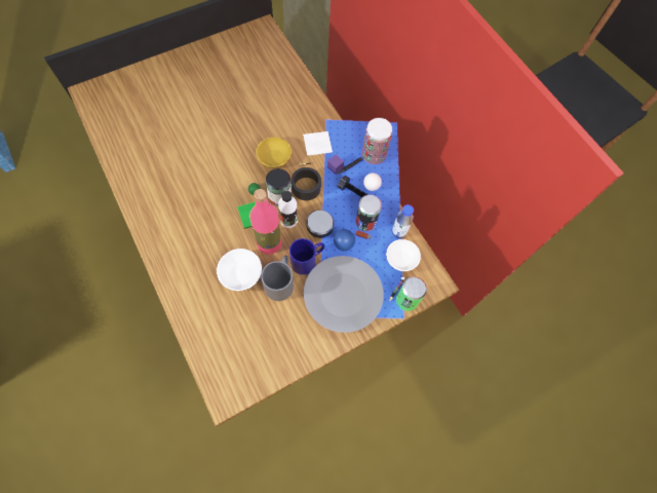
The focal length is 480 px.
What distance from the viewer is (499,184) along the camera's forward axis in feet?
4.942

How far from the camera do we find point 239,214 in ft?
4.934

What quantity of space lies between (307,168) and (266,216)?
327 millimetres

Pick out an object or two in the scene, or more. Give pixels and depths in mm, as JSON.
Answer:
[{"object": "can", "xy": [368, 213], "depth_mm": 1395}, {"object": "bowl", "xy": [403, 255], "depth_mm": 1474}]

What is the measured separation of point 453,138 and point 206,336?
1018mm

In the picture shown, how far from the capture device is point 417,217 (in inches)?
85.20

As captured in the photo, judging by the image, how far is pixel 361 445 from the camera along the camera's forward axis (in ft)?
6.471

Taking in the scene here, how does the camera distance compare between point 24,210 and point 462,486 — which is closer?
point 462,486

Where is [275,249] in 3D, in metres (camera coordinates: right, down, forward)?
(-0.159, 0.008, 1.445)

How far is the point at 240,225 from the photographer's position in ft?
4.915

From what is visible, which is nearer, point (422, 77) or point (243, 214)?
point (243, 214)

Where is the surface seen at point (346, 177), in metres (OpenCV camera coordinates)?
(0.057, -0.220, 1.529)

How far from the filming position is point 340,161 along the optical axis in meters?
1.558

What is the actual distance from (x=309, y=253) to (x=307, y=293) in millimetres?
129

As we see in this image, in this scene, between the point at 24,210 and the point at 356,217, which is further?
the point at 24,210

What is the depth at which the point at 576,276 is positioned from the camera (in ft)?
7.554

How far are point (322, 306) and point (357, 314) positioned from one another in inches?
4.09

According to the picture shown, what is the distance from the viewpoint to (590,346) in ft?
7.120
